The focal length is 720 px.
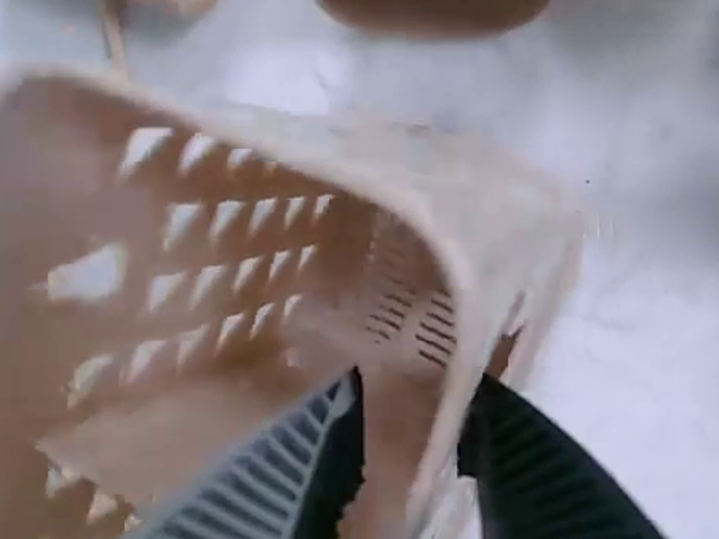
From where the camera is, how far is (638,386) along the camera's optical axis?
263mm

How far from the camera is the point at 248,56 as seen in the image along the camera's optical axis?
0.286 metres

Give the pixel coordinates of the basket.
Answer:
[198, 231]

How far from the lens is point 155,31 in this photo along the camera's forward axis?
295 mm

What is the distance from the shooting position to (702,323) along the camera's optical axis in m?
0.255

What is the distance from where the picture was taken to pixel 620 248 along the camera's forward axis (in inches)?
10.22

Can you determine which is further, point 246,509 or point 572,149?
point 572,149

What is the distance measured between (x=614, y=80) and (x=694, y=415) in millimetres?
125

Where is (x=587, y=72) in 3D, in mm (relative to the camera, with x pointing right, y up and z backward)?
(82, 71, -256)

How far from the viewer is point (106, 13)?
11.81 inches

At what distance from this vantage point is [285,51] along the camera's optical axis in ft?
0.927

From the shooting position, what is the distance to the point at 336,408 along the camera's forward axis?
119mm

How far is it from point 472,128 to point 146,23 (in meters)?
0.138

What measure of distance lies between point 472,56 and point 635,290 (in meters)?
0.105

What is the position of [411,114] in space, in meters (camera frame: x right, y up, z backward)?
(0.020, 0.059, -0.274)

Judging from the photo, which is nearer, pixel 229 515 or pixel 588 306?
pixel 229 515
